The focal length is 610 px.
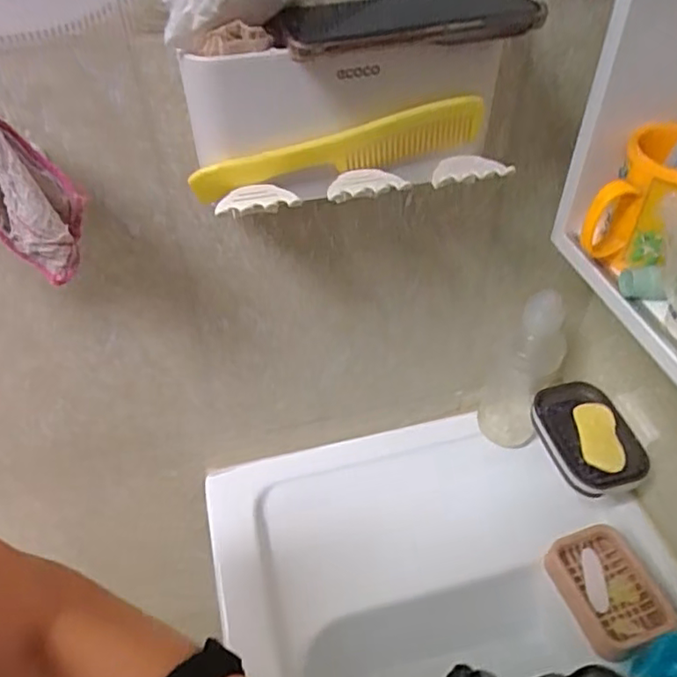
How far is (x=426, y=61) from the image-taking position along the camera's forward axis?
1.336 feet

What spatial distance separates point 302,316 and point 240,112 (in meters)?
0.234

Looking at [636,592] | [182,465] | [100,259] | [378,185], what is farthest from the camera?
[182,465]

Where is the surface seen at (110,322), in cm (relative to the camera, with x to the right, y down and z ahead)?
(-20.5, -1.5, 54.4)

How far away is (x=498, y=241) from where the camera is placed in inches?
24.15

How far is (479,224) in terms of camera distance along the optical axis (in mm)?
589

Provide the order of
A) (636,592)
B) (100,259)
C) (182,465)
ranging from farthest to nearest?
(182,465) → (636,592) → (100,259)

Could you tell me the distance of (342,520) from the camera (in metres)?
0.727

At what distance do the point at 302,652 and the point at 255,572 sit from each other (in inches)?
3.81

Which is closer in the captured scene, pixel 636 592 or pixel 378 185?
pixel 378 185

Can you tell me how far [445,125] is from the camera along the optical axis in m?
0.446

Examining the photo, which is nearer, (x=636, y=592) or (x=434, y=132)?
(x=434, y=132)

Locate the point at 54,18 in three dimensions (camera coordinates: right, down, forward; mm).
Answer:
(-174, -197, 371)

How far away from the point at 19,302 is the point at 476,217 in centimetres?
41.4

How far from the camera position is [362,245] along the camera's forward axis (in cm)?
58.0

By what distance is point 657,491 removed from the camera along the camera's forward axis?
2.182ft

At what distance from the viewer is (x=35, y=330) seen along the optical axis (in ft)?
1.728

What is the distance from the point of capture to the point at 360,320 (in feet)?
2.138

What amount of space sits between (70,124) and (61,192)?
0.218 feet

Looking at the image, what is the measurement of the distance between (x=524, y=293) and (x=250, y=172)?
14.73 inches

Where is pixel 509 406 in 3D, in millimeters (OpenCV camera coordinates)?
(218, 87, 773)

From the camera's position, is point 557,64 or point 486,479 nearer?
point 557,64

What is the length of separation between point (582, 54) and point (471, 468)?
0.472 m
